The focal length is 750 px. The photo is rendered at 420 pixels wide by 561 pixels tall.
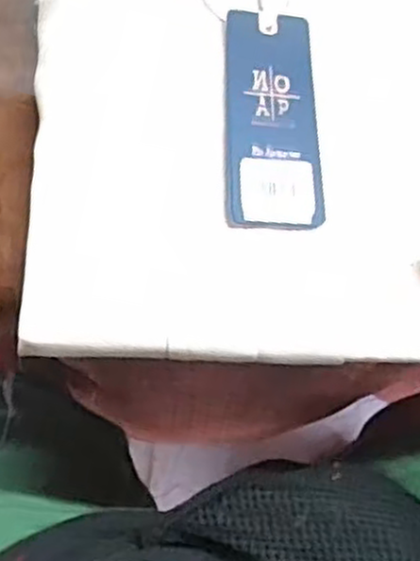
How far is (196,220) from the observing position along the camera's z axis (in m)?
0.358

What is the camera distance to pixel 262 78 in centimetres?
37.8

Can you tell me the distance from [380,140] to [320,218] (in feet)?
0.187

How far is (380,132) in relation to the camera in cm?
38.0

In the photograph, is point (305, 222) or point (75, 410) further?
point (75, 410)

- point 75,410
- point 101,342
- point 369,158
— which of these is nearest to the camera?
point 101,342

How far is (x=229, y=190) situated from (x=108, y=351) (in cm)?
9.5

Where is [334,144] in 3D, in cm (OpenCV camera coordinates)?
(6.2, -6.7, 37.4)

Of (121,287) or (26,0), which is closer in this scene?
(121,287)

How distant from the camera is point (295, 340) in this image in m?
0.342

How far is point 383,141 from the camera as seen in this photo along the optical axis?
0.379m

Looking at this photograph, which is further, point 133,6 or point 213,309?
point 133,6

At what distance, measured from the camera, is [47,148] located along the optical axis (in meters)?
0.362

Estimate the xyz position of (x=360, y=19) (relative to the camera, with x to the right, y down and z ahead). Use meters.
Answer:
(0.080, -0.139, 0.399)

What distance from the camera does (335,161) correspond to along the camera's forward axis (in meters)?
0.370

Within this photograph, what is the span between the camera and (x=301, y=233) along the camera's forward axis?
355mm

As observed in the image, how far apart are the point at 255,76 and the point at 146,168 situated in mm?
74

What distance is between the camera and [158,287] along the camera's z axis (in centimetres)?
34.5

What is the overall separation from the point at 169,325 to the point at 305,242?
7.5 centimetres

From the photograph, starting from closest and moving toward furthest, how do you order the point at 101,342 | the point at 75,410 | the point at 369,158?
the point at 101,342
the point at 369,158
the point at 75,410

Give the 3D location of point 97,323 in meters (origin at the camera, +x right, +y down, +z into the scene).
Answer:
(-0.051, 0.019, 0.338)

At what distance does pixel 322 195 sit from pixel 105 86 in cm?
12.1
